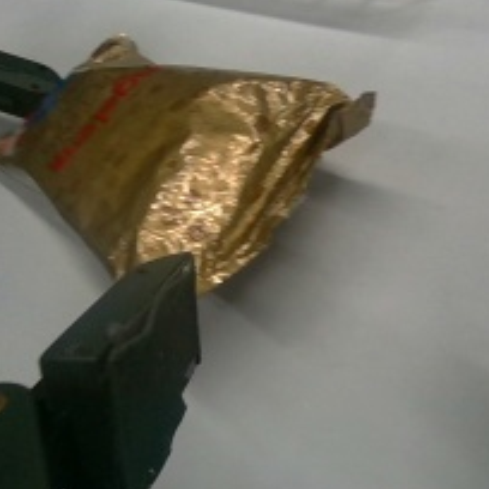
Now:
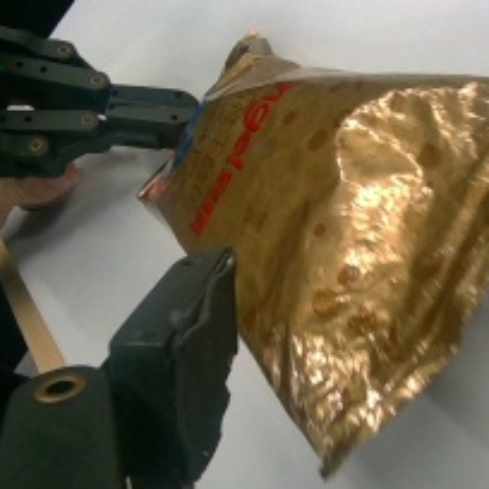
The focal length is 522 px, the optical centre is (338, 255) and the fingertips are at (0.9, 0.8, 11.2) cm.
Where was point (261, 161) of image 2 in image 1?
[126, 118]
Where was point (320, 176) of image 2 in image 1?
[176, 129]
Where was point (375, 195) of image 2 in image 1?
[219, 145]
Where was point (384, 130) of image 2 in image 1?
[231, 104]
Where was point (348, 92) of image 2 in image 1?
[207, 76]
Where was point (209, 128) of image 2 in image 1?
[76, 92]
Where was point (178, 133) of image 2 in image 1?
[36, 101]
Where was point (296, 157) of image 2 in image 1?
[157, 115]
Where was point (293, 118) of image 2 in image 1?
[158, 89]
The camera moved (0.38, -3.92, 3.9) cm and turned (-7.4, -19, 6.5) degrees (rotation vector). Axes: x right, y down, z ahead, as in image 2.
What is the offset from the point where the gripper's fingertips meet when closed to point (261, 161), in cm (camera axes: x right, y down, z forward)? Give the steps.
Same point in image 1: (126, 118)
Lens distortion: small
Corrected for the turn = (126, 118) rotated by (7.4, 19, -6.5) degrees = (288, 71)
Parallax in y = 71 - 161 = -90 px
Pixels from centre = 71 - 255 = -184 px
Depth = (focal length · move down - pixels from centre · move ahead) / parallax = (522 · (-3.92) - (-184) · 3.9) / (-90) = (-2046.24 - (-717.6)) / (-90) = -1328.64 / (-90) = 14.8 cm
Right of the camera = (x - centre x) · depth / focal length = (261 - 338) · 14.8 / 522 = -2.2 cm
Down from the camera = (y - centre y) · depth / focal length = (161 - 255) · 14.8 / 522 = -2.7 cm
Offset = (right, down, depth) - fingertips = (-2.2, -2.7, 14.8) - (0.9, 0.8, 11.2) = (-3.1, -3.5, 3.6) cm
Would closing now pinch that exact spot? no
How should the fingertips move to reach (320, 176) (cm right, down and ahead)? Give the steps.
Same point in image 1: (176, 129)
Lens distortion: small
Corrected for the turn = (176, 129) rotated by (7.4, 19, -6.5) degrees = (335, 72)
Parallax in y = 72 - 176 = -104 px
Pixels from centre = 72 - 255 = -183 px
Depth = (focal length · move down - pixels from centre · move ahead) / parallax = (522 · (-3.92) - (-183) · 3.9) / (-104) = (-2046.24 - (-713.7)) / (-104) = -1332.54 / (-104) = 12.8 cm
Right of the camera = (x - centre x) · depth / focal length = (320 - 338) · 12.8 / 522 = -0.4 cm
Down from the camera = (y - centre y) · depth / focal length = (176 - 255) · 12.8 / 522 = -1.9 cm
Offset = (right, down, depth) - fingertips = (-0.4, -1.9, 12.8) - (0.9, 0.8, 11.2) = (-1.3, -2.7, 1.6) cm
Would closing now pinch that exact spot? no
